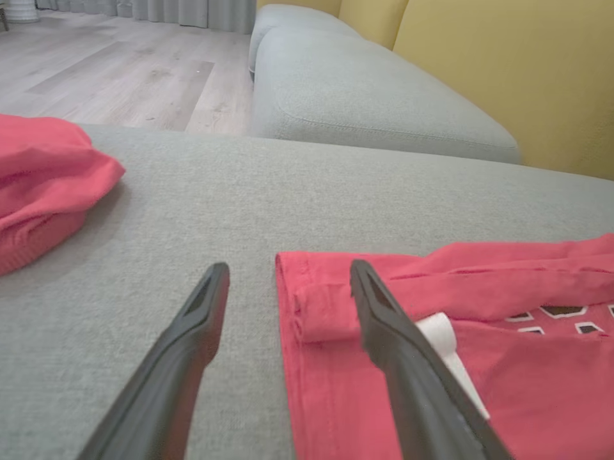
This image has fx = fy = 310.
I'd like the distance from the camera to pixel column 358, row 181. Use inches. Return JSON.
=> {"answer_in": 12.6}
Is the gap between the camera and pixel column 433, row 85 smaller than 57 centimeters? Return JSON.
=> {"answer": false}
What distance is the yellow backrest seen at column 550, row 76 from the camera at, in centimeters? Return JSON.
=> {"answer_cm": 70.4}
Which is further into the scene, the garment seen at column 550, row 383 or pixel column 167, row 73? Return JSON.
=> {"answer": "pixel column 167, row 73"}
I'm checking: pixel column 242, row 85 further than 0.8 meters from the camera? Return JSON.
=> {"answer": true}
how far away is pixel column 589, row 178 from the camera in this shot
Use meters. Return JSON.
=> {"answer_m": 0.483}
